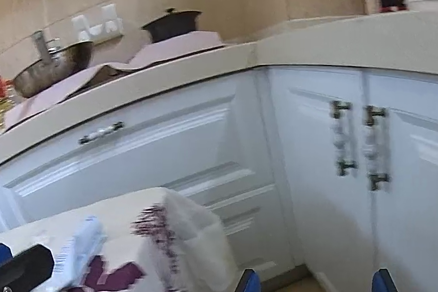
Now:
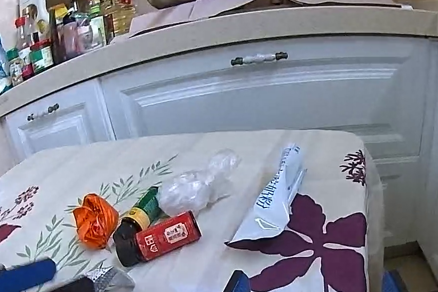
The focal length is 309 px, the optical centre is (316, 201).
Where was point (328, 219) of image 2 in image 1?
[108, 272]
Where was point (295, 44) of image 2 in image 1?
[132, 110]
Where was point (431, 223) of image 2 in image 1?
[307, 243]
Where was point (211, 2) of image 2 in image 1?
[64, 85]
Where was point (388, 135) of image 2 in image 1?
[237, 172]
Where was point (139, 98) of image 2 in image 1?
[19, 189]
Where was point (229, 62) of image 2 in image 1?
[78, 142]
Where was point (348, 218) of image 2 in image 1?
[123, 268]
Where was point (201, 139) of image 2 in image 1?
[53, 221]
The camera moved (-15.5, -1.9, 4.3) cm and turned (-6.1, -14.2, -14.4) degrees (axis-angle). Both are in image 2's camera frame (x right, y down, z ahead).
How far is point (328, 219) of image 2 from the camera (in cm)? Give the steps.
Match in image 1: (108, 272)
Lens distortion: too large to triangulate
Estimated depth ≈ 25.1 cm
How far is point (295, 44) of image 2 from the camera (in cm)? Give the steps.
Match in image 1: (132, 110)
Lens distortion: too large to triangulate
Estimated depth ≈ 58.2 cm
